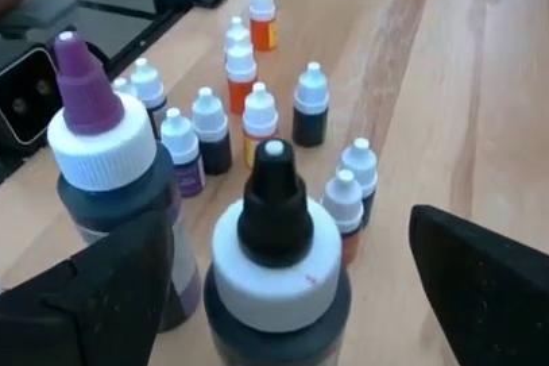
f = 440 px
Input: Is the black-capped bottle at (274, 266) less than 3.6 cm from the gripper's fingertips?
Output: yes
